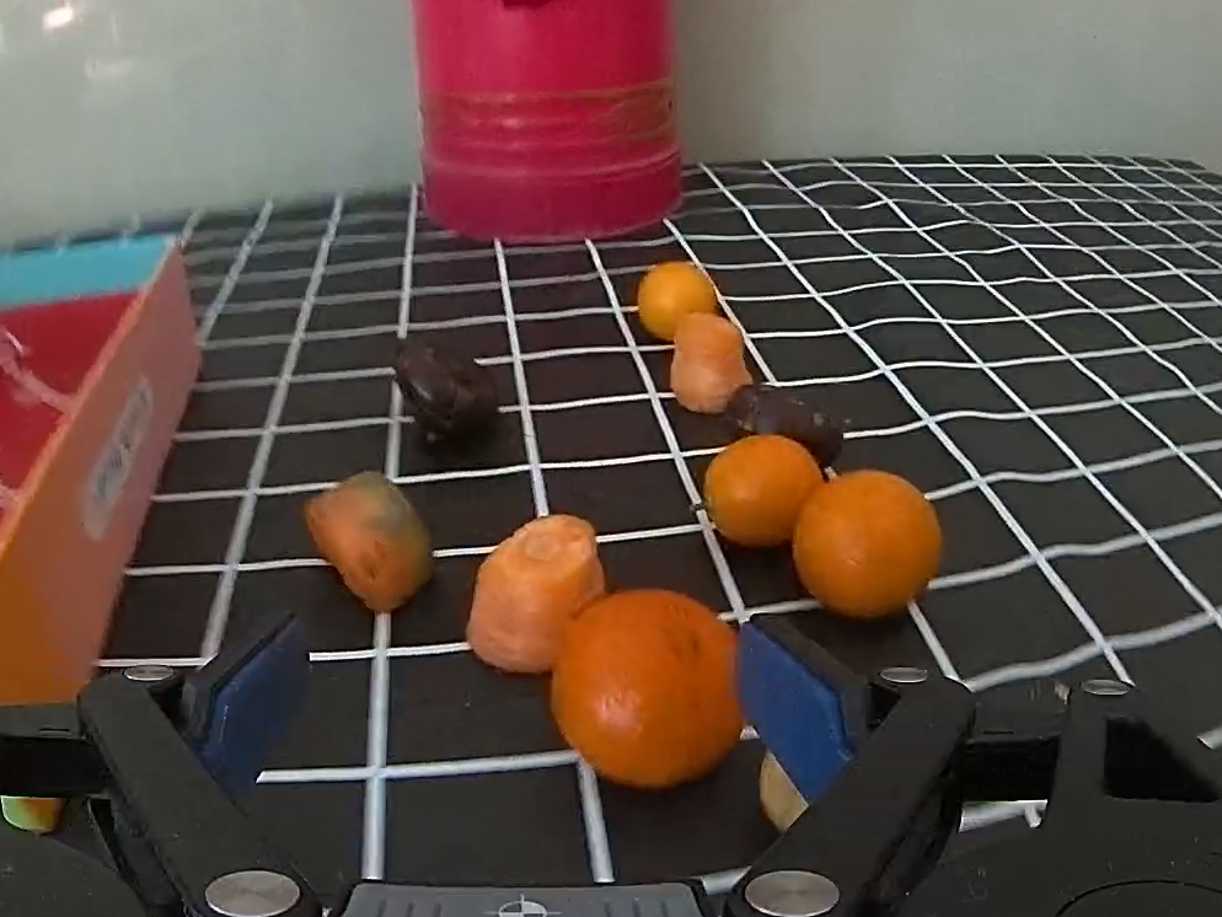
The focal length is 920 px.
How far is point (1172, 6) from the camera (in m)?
0.56
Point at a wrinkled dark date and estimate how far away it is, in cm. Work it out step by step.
Pixel: (759, 409)
Edge pixels: (733, 395), (841, 446)
Apparent span = √((841 − 733)² + (446 − 395)²) = 119 px
Real span ≈ 3.6 cm
Depth = focal length × real span / apparent span = 920 × 3.6 / 119 = 27.8 cm
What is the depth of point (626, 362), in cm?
35.1
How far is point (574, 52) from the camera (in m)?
0.42
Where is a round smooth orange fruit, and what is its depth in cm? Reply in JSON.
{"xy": [868, 532], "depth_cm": 20.9}
